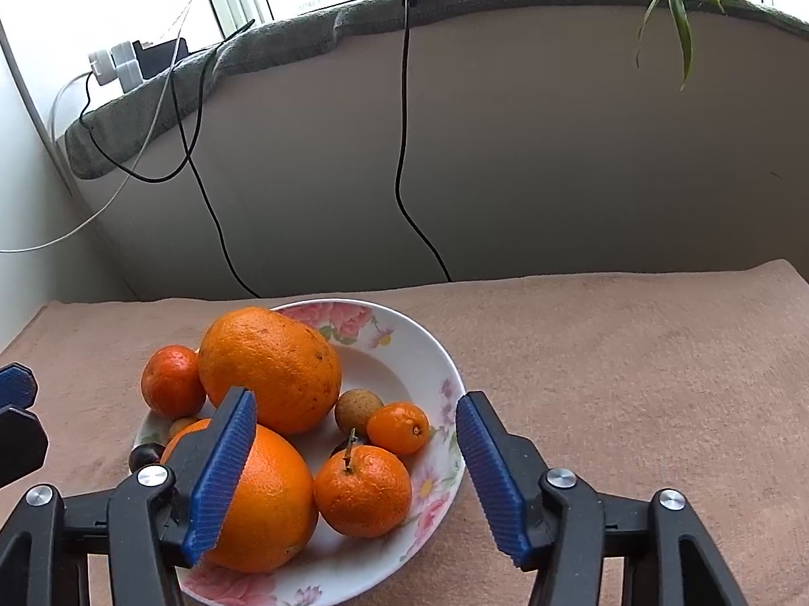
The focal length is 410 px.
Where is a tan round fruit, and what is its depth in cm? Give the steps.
Position in the image: (355, 405)
Edge pixels: (343, 432), (368, 390)
Apparent size = sqrt((368 - 343)^2 + (432 - 390)^2) = 49 px
True size: about 2.4 cm
Distance = focal length * true size / apparent size = 410 * 2.4 / 49 = 20.1 cm
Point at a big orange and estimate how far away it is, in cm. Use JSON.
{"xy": [271, 518], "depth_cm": 12.7}
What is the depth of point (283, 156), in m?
0.38
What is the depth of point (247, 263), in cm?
48.9
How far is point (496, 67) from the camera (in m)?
0.28
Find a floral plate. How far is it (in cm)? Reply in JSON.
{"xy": [388, 354], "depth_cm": 21.4}
